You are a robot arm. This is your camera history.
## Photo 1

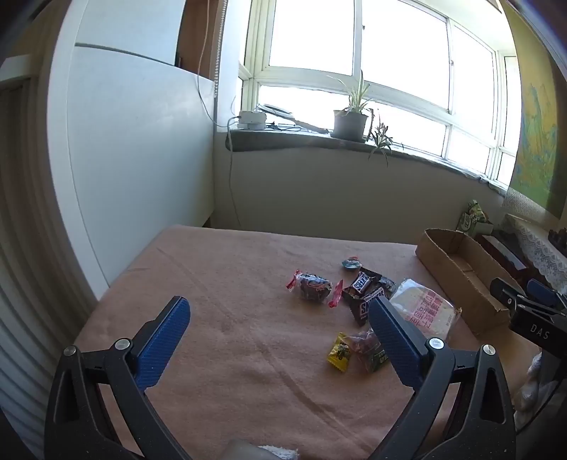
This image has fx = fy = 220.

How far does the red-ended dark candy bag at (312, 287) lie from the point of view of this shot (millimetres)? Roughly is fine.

297 mm.

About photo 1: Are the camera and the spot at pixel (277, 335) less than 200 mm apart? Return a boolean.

False

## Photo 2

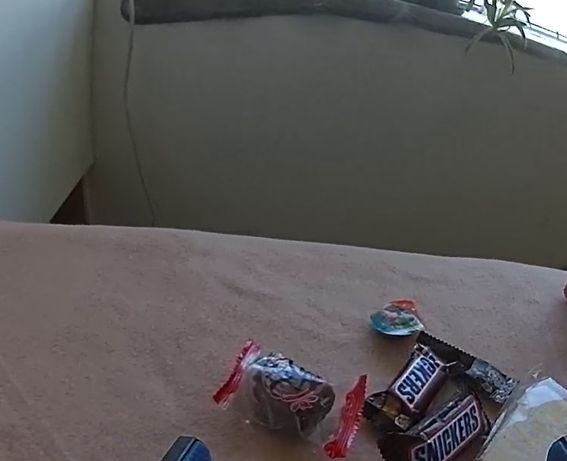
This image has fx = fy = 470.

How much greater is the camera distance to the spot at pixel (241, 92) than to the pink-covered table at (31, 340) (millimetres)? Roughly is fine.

434 mm.

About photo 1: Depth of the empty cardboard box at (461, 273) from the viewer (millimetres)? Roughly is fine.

266 mm.

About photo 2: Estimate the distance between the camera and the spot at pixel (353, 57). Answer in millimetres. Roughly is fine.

682 mm.

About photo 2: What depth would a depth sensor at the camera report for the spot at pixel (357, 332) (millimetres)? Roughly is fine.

313 mm.

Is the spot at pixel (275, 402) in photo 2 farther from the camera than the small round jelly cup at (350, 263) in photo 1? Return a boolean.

False

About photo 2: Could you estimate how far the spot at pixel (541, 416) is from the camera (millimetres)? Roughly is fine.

210 mm.

